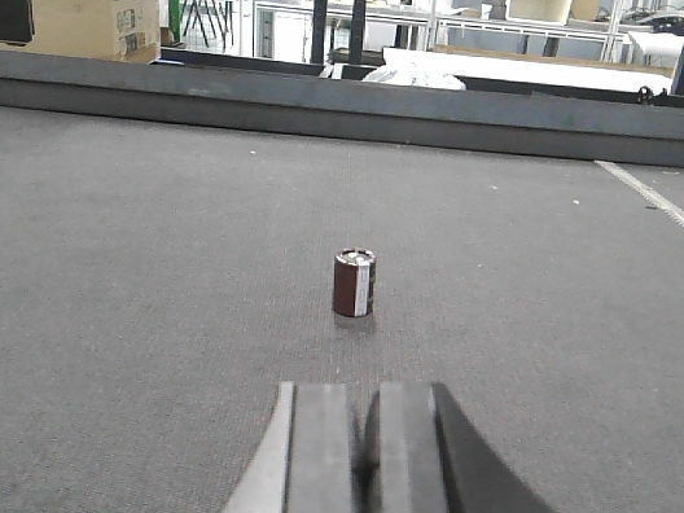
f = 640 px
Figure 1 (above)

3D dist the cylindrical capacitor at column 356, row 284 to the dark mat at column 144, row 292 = 15.7 centimetres
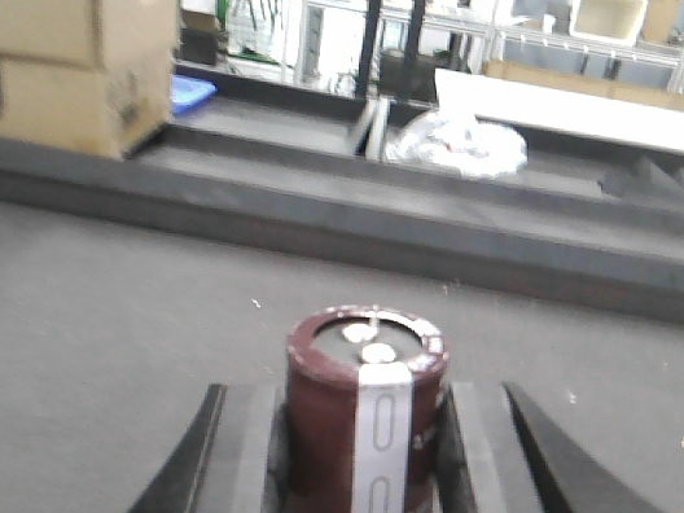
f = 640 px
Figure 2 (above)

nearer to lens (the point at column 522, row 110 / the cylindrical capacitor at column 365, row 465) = The cylindrical capacitor at column 365, row 465
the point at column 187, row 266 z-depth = 67.8 centimetres
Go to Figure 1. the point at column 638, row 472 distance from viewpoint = 33.4 centimetres
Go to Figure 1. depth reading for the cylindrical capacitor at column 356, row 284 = 44.6 centimetres
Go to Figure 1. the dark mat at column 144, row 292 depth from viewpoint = 47.3 centimetres
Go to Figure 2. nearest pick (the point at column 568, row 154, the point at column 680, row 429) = The point at column 680, row 429
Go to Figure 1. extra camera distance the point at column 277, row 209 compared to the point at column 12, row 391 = 28.9 centimetres
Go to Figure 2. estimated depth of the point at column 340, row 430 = 11.9 centimetres
